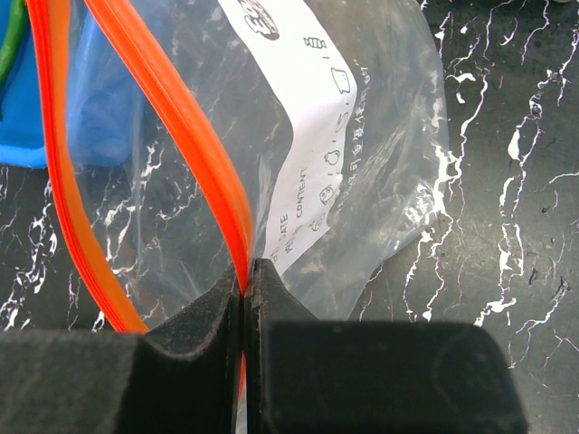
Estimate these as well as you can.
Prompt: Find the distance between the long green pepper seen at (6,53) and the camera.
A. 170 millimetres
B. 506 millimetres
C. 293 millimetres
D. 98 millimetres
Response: B

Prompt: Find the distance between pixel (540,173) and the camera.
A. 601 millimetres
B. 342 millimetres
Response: B

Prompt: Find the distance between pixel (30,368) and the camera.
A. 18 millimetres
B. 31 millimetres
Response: B

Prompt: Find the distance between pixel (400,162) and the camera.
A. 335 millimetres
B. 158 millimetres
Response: A

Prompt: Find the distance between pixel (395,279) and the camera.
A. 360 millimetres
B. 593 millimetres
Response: A

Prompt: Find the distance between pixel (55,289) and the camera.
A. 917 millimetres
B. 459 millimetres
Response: B

